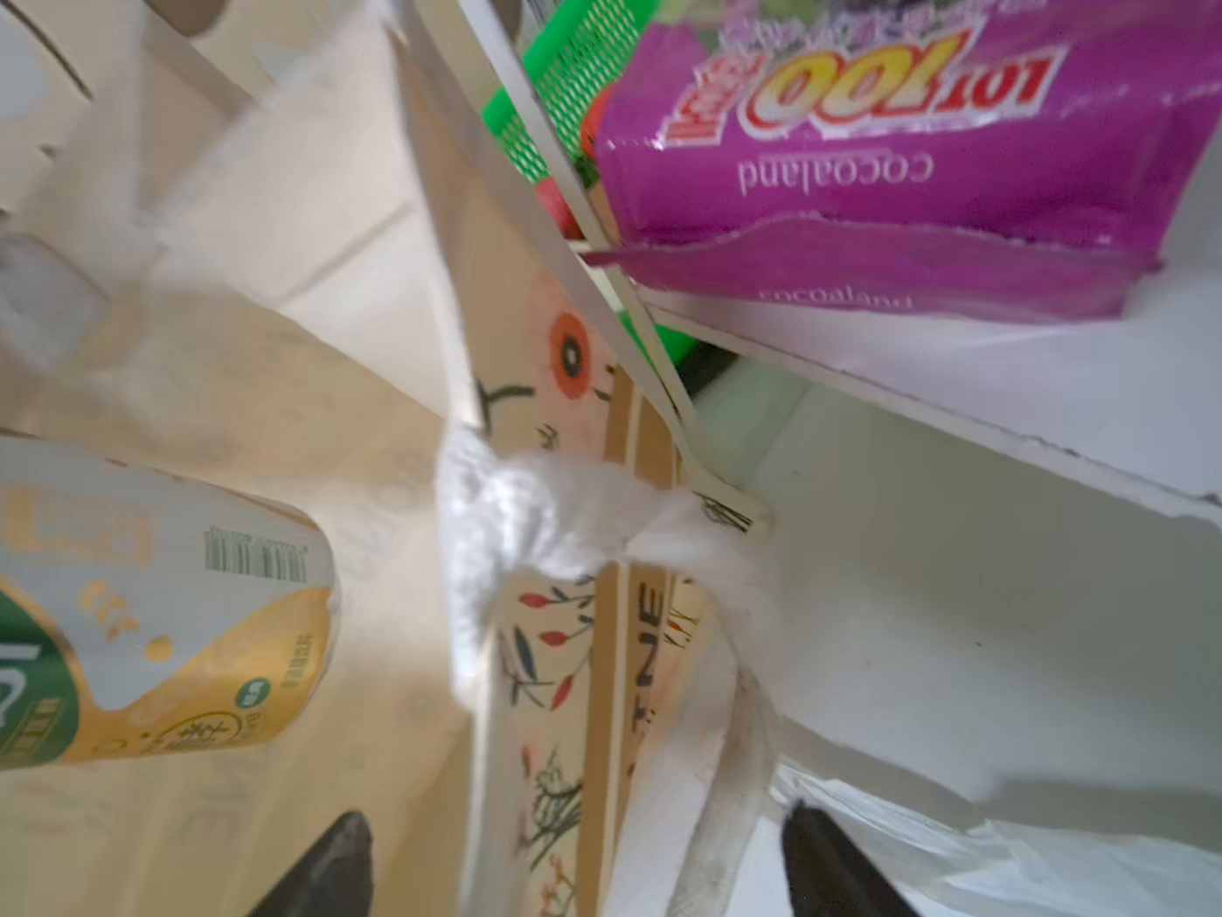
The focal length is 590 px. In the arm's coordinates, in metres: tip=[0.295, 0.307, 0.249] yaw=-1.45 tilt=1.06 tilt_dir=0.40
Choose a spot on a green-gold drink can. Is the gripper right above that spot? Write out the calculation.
Green-gold drink can: at (20, 626)
Going straight down, the gripper lands at: (788, 863)
Gap right in the picture: about -0.095 m
Gap up in the picture: about 0.035 m
Picture right, in the arm's axes = (cos(yaw), sin(yaw)) = (cos(-1.45), sin(-1.45)) = (0.121, -0.993)
Picture up, in the arm's axes = (-sin(yaw), cos(yaw)) = (0.993, 0.121)
Move = gap right * picture right + gap up * picture up = -0.095 * (0.121, -0.993) + 0.035 * (0.993, 0.121) = (0.023, 0.099) m
Goal = tip + move = (0.295, 0.307) + (0.023, 0.099) = (0.318, 0.406) m
Distance to move = sqrt(0.023^2 + 0.099^2) = 0.102 m
Lined up (within 0.02 m)? 0.102 >= 0.02, so no
